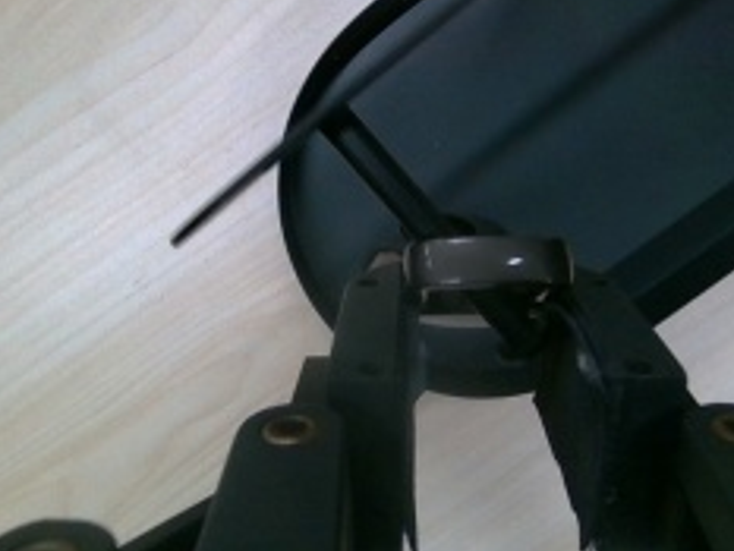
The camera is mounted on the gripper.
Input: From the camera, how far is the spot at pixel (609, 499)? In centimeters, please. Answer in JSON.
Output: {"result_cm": 7.8}
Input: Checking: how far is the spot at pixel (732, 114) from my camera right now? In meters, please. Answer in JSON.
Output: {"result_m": 0.258}
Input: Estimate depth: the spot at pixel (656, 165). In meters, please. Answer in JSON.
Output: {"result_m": 0.262}
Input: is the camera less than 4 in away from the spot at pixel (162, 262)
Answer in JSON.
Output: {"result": false}
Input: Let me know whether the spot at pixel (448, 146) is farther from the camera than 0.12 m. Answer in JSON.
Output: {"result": true}
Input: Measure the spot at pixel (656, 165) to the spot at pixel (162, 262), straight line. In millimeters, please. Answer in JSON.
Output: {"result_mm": 197}
